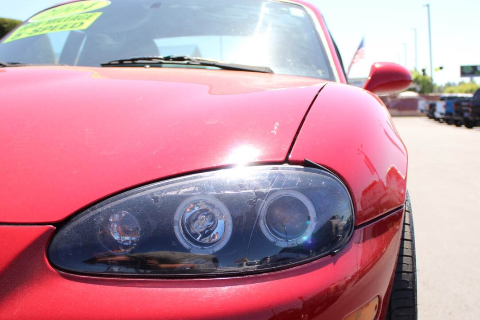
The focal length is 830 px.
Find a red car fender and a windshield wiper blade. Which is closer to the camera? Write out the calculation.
Red car fender: at (356, 147), depth ≈ 152.2 cm
Windshield wiper blade: at (185, 62), depth ≈ 205.7 cm
Depths: 152.2 < 205.7
Closer: red car fender
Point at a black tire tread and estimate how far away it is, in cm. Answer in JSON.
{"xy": [400, 313], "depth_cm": 163.7}
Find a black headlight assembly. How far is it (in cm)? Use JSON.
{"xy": [210, 224], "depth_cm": 139.0}
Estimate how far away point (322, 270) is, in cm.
137.2
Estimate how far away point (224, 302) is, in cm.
131.0
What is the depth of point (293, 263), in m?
1.372
